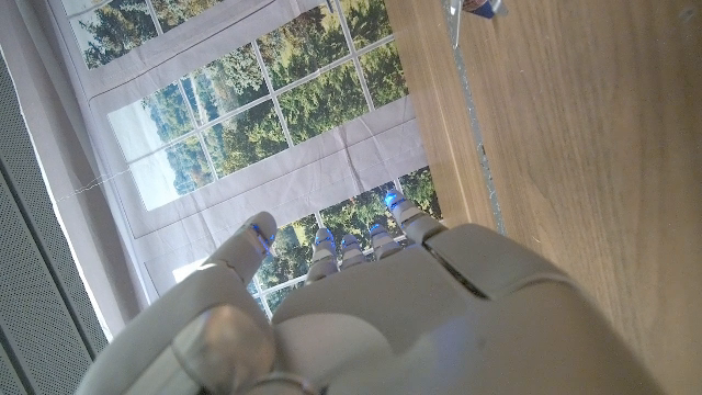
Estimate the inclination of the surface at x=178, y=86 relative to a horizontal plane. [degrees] 89
